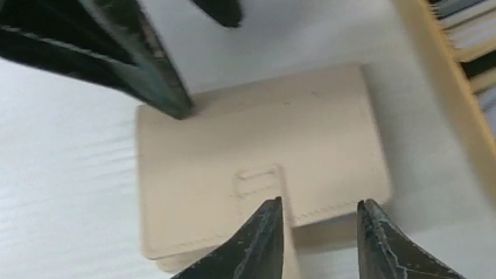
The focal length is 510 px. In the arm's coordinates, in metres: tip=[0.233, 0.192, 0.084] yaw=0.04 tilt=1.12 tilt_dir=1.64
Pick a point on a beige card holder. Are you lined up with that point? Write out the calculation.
Beige card holder: pixel (277, 140)
Where the gripper would land if lowered vertically: (328, 223)
Error right in the picture ≈ -0.022 m
Error up in the picture ≈ 0.035 m
Picture right, in the arm's axes = (cos(yaw), sin(yaw)) = (cos(0.04), sin(0.04)) = (0.999, 0.040)
Picture up, in the arm's axes = (-sin(yaw), cos(yaw)) = (-0.040, 0.999)
Move = error right × picture right + error up × picture up = -0.022 × (0.999, 0.040) + 0.035 × (-0.040, 0.999) = (-0.023, 0.034) m
Goal = tip + move = (0.233, 0.192) + (-0.023, 0.034) = (0.210, 0.226) m
Distance to move = √((-0.023)² + 0.034²) = 0.041 m
Lined up (within 0.02 m)? 0.041 ≥ 0.02, so no
